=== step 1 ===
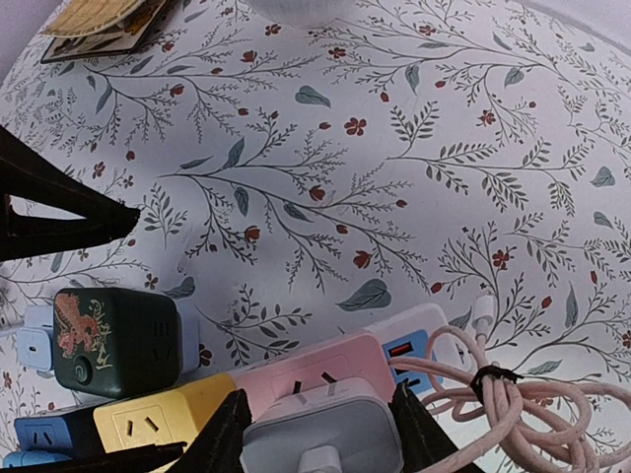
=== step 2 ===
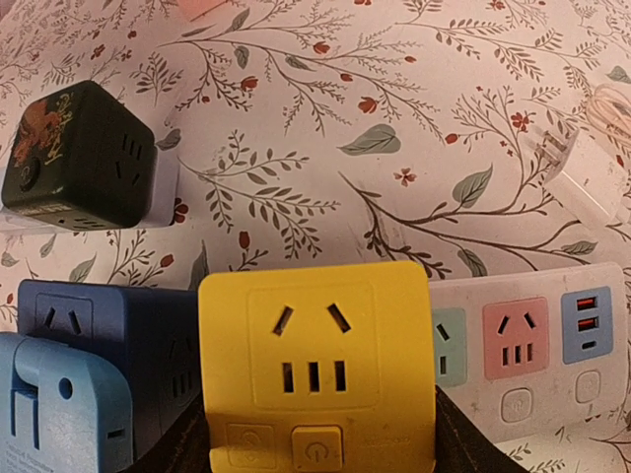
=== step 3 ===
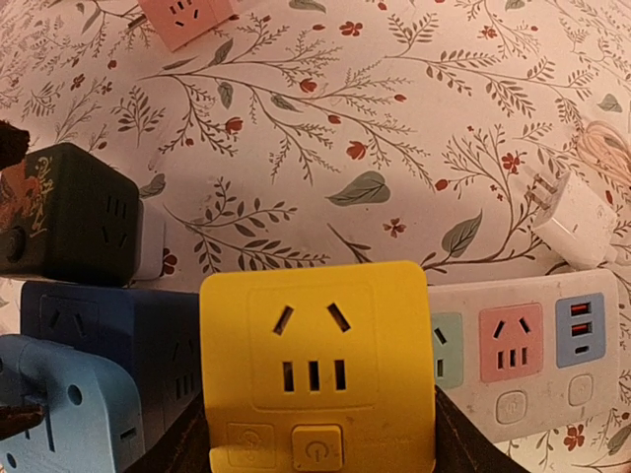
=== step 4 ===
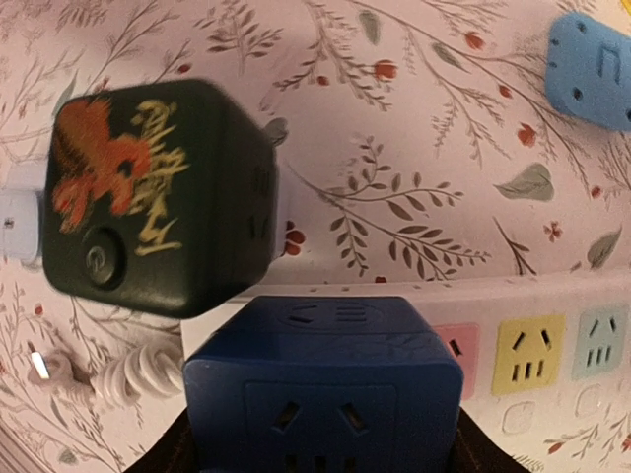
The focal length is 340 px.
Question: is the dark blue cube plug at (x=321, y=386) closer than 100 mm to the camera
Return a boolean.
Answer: True

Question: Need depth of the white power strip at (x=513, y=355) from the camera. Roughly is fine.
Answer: Maybe 114 mm.

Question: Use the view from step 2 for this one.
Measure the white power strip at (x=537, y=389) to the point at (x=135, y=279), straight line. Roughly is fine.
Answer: Best guess: 221 mm.

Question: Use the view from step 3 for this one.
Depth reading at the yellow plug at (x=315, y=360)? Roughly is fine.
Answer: Close to 77 mm.

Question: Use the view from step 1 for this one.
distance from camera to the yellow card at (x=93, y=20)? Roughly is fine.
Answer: Roughly 312 mm from the viewpoint.

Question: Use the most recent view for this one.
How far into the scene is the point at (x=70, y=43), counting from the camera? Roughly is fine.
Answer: Roughly 163 mm from the viewpoint.

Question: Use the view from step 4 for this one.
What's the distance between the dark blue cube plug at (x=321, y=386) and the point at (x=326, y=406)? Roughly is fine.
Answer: Roughly 5 mm.

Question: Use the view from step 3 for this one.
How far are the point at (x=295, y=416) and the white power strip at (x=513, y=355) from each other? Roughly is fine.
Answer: Around 106 mm, point to point.

